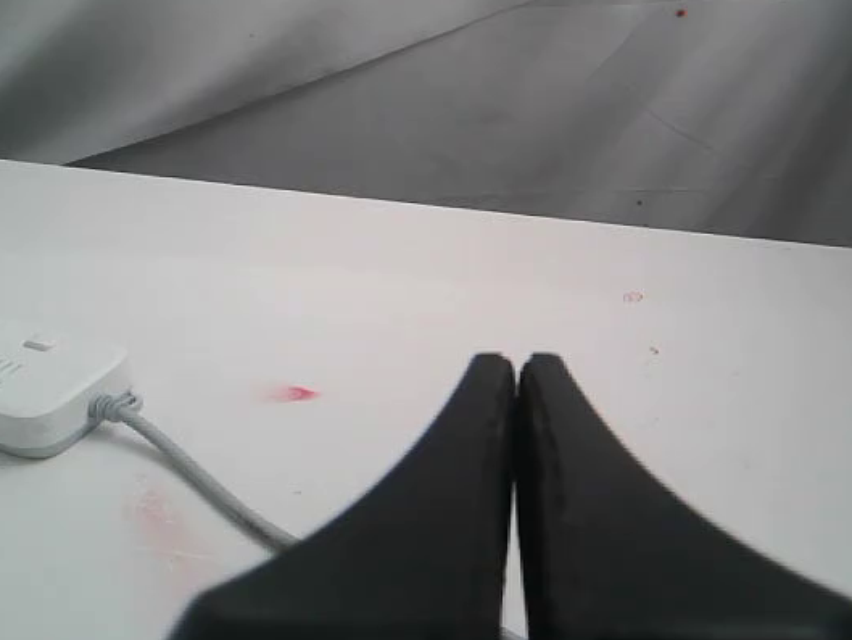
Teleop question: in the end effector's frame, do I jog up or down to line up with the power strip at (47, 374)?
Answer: down
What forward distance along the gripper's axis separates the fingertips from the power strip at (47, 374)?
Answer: 10.2 in
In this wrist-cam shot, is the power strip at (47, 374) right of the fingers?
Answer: no
